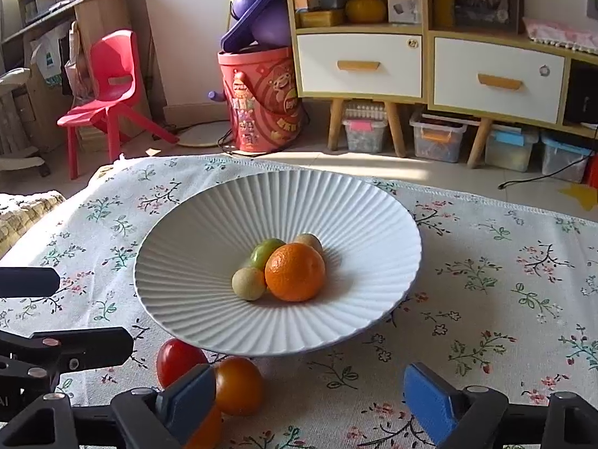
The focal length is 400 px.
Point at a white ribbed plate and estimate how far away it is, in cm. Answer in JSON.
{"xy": [188, 261], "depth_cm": 29.8}
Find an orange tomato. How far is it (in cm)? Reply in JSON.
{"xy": [238, 378], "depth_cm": 21.6}
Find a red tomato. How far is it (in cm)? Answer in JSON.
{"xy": [176, 357], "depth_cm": 22.0}
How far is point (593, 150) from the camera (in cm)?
91.1
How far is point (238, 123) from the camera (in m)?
1.238
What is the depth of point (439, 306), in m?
0.278
